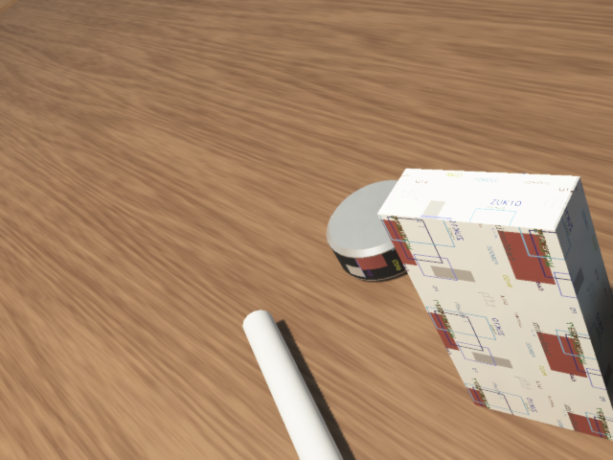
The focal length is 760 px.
How far is the box at [512, 289] from me, looking through this camera?
=> 36.7 cm
Please determine how far apart the spot at [188, 29] and the box at [512, 289] are.
=> 91.0 cm
Is the spot at [357, 224] nearer the camera than the spot at [486, 356], or is it the reverse?
=> the spot at [486, 356]
What distance is the spot at [528, 417] from the camera at?
=> 45.5 cm
Using depth, how far is the spot at [528, 417] from the spot at [355, 303]?
=> 17.3 cm
